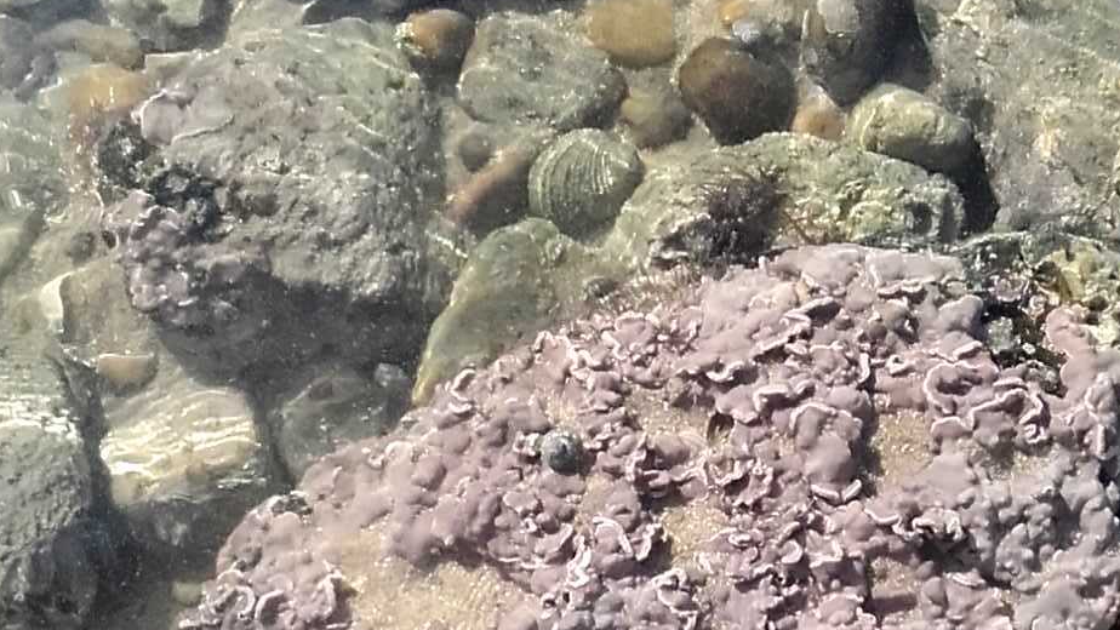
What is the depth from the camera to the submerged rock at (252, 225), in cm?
115.9
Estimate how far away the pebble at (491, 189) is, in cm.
111.1
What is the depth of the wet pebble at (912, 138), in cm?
110.7
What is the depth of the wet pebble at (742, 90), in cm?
113.1
